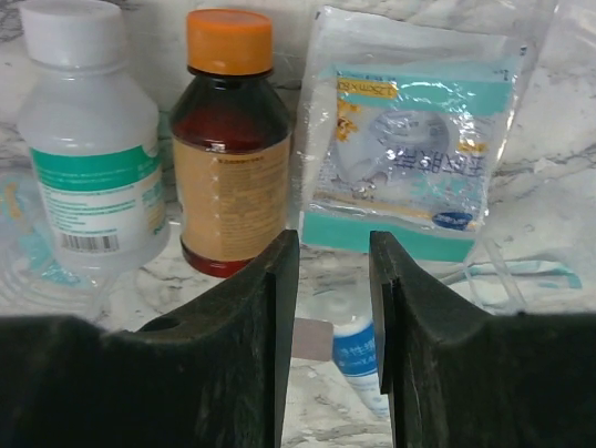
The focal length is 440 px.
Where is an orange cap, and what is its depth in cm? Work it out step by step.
Location: (230, 42)
Endpoints: (187, 42), (271, 42)
Apparent span = 271 - 187 = 84 px
Physical span ~ 2.7 cm
Distance from the camera = focal length * physical span / apparent span = 440 * 2.7 / 84 = 14.1 cm
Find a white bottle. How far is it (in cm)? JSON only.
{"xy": [88, 123], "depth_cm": 14.5}
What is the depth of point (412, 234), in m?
0.191
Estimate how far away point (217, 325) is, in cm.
7.2
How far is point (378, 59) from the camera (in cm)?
17.8
